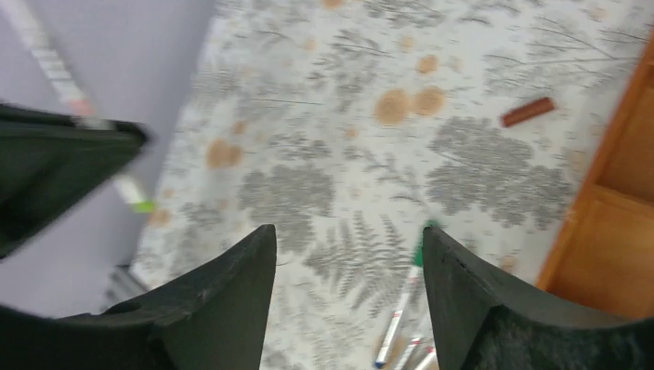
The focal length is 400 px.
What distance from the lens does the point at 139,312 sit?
73 millimetres

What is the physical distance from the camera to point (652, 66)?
24.1 centimetres

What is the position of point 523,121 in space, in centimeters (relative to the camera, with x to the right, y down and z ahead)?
(16.2, -5.2, 32.2)

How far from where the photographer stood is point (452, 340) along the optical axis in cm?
10.1

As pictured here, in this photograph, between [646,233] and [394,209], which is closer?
[646,233]

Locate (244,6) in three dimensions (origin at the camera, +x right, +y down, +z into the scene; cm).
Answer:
(-12.1, -26.3, 60.3)

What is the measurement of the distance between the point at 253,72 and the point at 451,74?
0.292 meters

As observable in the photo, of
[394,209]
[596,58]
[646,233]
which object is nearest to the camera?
[646,233]

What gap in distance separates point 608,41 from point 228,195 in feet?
1.459

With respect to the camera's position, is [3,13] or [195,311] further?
[3,13]

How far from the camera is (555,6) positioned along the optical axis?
1.074 feet

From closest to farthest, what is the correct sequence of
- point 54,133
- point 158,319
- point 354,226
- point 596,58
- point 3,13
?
point 158,319, point 54,133, point 596,58, point 354,226, point 3,13

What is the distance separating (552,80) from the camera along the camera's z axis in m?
0.318

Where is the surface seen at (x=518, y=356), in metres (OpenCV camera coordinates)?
(0.030, 0.027, 0.061)

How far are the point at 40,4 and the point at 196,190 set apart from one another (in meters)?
0.303

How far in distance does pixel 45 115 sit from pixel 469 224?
0.303 metres

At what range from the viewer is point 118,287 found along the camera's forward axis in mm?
667

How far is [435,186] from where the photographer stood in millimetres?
365

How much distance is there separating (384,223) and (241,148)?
0.808 ft

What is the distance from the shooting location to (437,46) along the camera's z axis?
15.38 inches

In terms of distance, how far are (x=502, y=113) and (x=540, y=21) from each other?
8.5 cm

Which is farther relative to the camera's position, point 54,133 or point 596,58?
point 596,58

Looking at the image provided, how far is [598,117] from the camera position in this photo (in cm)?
29.3
